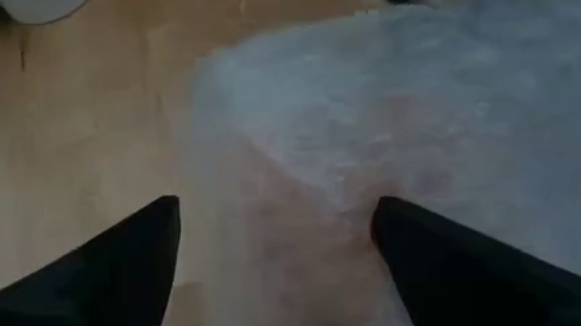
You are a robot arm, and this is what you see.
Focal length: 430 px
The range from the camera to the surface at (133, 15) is 27.0 centimetres.
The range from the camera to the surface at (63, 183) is 22.4 centimetres.
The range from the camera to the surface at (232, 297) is 19.6 centimetres.
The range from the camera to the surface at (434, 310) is 8.9 centimetres.
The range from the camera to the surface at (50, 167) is 22.9 centimetres.
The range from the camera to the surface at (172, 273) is 9.7 centimetres.
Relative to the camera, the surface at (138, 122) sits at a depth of 23.6 centimetres.
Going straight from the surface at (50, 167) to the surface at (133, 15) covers 11.3 centimetres.
